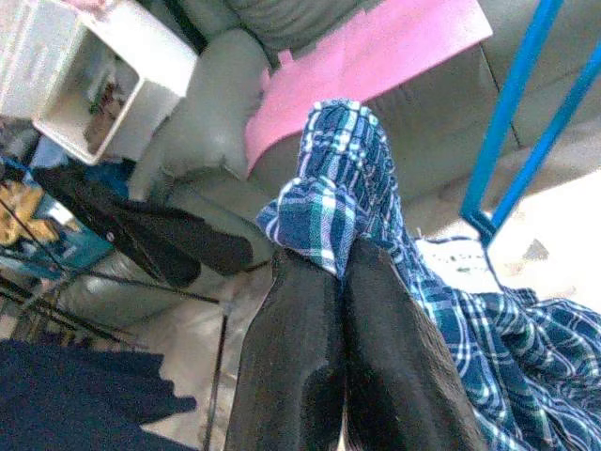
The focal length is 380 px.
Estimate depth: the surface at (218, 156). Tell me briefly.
The camera is separated from the surface at (218, 156) by 0.878 metres.
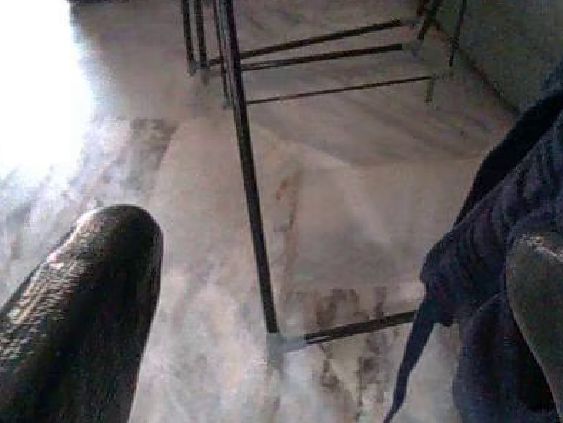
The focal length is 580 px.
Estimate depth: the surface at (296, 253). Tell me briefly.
The camera is separated from the surface at (296, 253) by 0.962 metres.
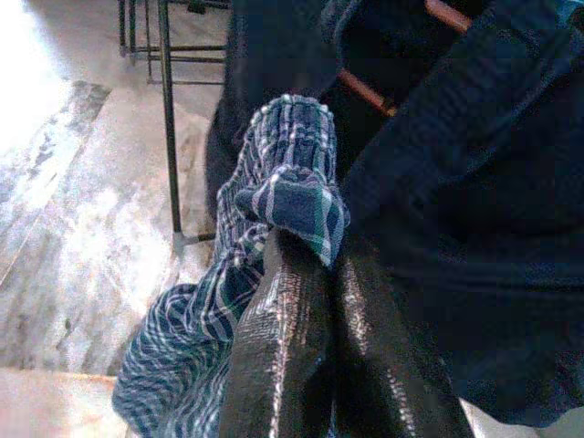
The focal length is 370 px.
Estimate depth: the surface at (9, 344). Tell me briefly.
The camera is separated from the surface at (9, 344) by 0.648 metres.
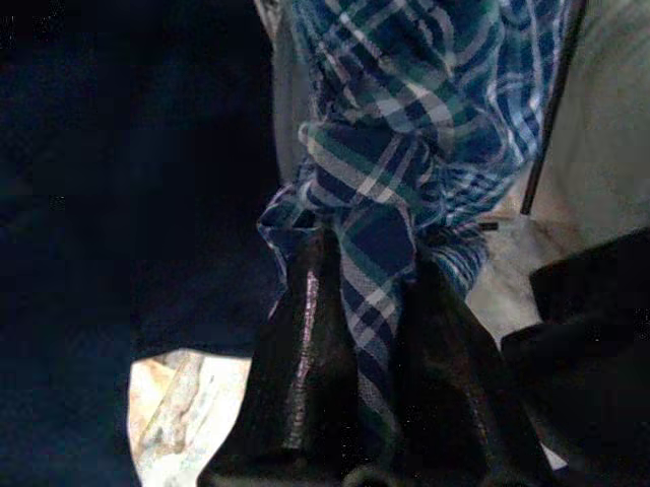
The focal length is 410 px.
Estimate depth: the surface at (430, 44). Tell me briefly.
The camera is separated from the surface at (430, 44) by 0.068 metres.
